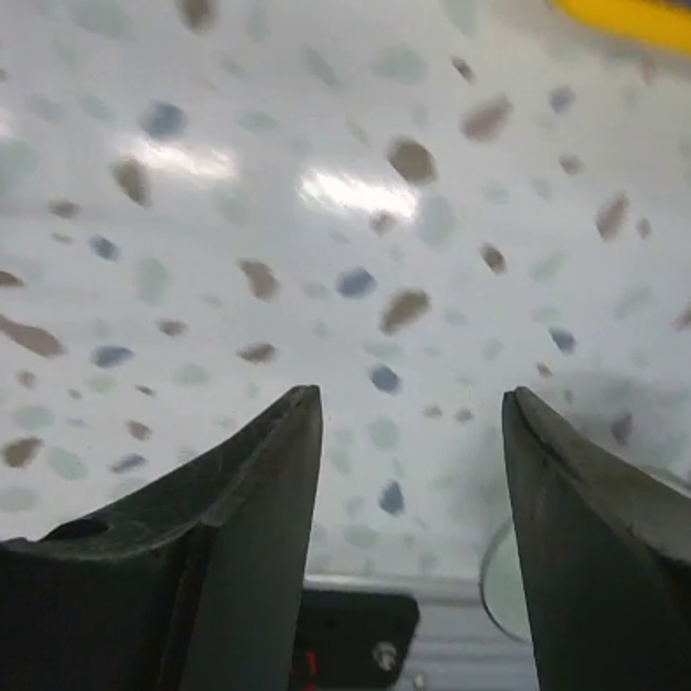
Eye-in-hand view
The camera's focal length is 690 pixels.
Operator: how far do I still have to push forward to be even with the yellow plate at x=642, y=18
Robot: 4.7 inches in the pointing direction.
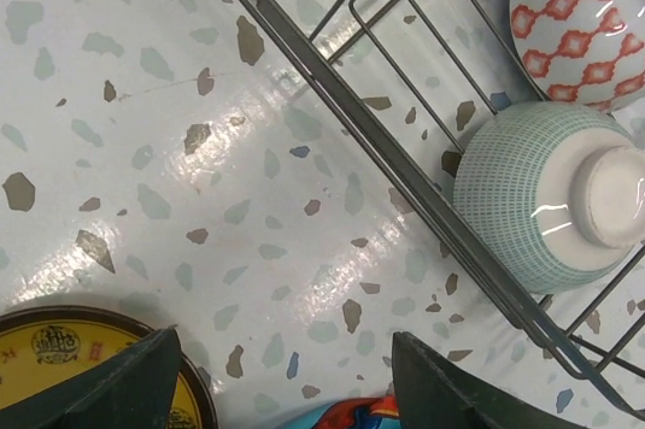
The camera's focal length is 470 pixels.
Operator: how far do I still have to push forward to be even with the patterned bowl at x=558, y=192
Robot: 3.7 inches in the pointing direction.
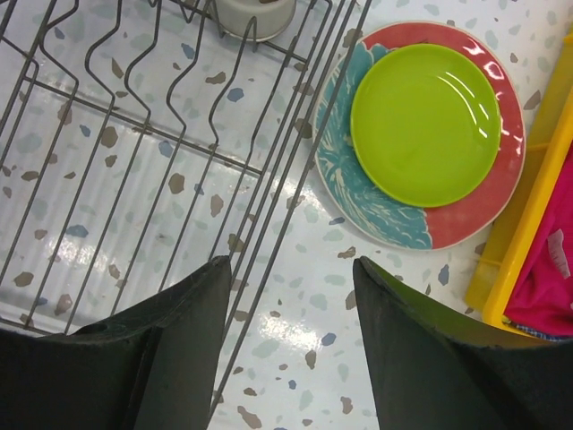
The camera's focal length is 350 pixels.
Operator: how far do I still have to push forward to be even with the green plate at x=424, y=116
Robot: 8.5 inches in the pointing direction.
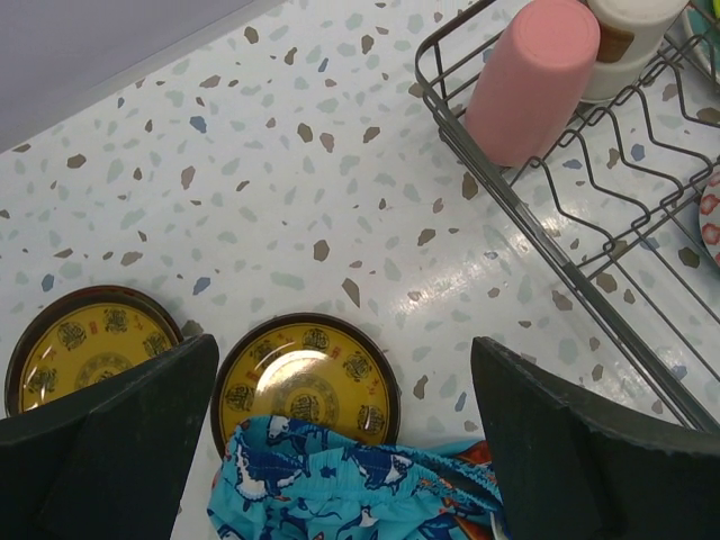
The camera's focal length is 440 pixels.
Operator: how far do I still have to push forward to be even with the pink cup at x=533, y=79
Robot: 7.2 inches in the pointing direction.
